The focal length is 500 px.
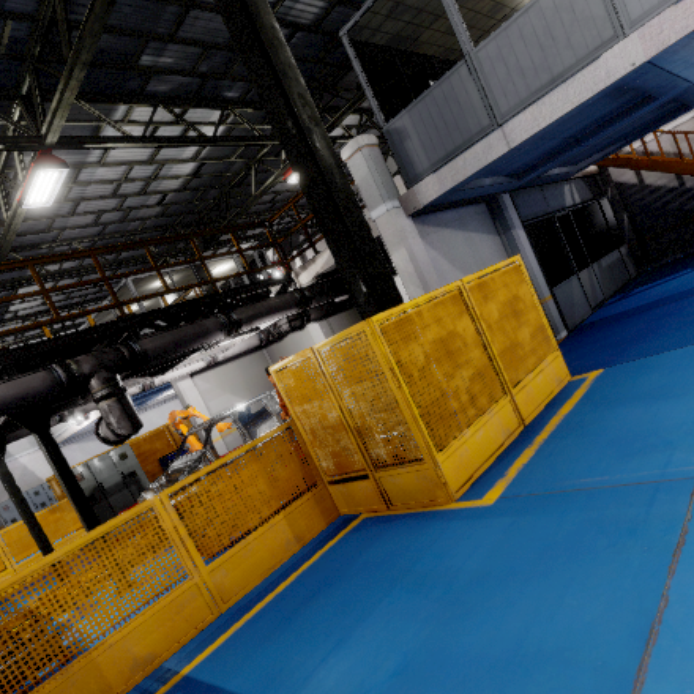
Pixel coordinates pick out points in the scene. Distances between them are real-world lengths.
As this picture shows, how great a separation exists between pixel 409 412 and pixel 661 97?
27.5 ft

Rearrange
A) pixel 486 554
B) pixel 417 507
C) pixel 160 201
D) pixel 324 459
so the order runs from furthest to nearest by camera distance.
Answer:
pixel 160 201
pixel 324 459
pixel 417 507
pixel 486 554

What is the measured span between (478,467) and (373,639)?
2771mm

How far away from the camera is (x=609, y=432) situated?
5269 millimetres

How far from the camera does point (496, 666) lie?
2800 mm

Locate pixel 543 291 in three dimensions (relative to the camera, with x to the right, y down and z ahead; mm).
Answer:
(4859, -1349, 12113)

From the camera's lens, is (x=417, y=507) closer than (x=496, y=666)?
No

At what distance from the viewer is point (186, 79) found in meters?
12.6

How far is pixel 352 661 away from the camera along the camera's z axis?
3.52 metres

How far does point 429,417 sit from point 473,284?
236 centimetres

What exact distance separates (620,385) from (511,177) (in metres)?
6.19

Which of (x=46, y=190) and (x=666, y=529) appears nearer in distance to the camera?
(x=666, y=529)

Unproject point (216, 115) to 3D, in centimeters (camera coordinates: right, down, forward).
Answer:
(-344, -622, 1461)

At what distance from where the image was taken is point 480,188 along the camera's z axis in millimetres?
10180

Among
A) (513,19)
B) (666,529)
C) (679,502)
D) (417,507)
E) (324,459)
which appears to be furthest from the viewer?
(513,19)

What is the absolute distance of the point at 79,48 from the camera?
28.9 feet

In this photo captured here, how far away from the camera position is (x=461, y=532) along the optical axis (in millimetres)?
4667

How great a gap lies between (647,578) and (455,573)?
1.55m

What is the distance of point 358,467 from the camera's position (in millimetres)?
6328

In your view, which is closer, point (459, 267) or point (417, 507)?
point (417, 507)

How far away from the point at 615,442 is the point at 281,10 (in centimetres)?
1134

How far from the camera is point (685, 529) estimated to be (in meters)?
3.15

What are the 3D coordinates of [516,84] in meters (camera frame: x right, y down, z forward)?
(2.60, -3.95, 7.74)
